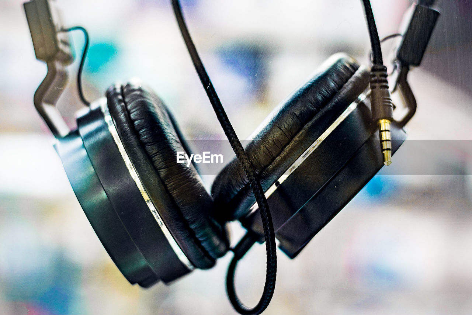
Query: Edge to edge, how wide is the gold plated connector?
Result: 0.3 centimetres
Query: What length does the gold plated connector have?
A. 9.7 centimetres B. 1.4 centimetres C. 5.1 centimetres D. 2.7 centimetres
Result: B.
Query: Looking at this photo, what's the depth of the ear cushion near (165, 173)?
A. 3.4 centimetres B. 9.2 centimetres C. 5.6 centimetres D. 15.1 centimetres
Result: D.
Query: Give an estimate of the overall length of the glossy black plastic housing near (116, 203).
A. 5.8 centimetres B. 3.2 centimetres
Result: A.
